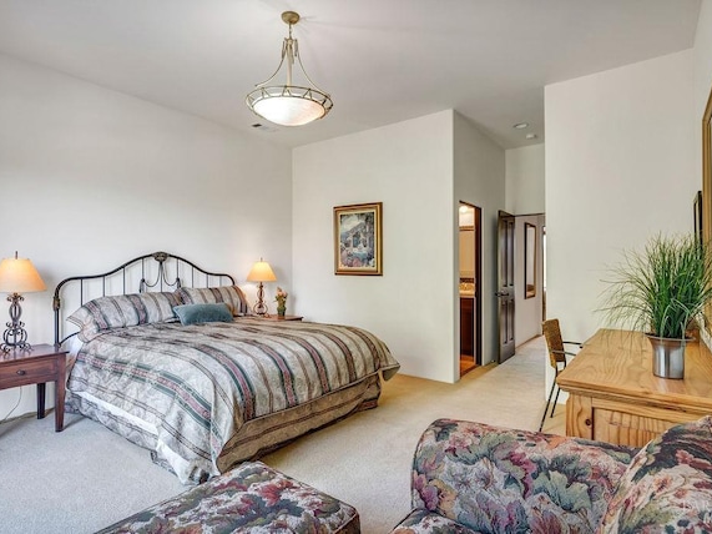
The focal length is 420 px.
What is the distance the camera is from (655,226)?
11.9 ft

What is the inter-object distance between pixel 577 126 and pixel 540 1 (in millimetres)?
1523

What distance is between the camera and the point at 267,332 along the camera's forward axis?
3494 mm

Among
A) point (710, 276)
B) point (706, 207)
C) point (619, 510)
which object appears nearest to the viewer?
point (619, 510)

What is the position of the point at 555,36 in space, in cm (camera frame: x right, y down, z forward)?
(149, -172, 322)

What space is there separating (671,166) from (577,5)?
1613 millimetres

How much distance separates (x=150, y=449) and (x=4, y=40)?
3.27 meters

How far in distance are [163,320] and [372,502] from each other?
2.66 meters

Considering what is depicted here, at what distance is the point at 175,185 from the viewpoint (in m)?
4.66

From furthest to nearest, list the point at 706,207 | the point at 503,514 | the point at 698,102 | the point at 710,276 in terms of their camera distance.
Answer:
the point at 698,102
the point at 706,207
the point at 710,276
the point at 503,514

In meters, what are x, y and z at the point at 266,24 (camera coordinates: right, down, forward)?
(-0.63, -1.71, 2.98)

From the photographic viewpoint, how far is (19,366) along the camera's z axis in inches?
119

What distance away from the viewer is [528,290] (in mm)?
7405

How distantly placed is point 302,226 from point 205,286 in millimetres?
1722

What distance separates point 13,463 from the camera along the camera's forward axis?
8.83 ft

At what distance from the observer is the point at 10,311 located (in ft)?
10.9

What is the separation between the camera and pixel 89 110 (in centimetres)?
394

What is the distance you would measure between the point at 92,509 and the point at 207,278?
3017 mm

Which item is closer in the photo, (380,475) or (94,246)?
(380,475)

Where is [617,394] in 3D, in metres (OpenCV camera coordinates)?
(1.08, 0.53, 1.77)

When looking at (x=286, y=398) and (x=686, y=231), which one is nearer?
(x=286, y=398)

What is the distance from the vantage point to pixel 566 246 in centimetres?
400

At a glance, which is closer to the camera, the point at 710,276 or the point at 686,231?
the point at 710,276
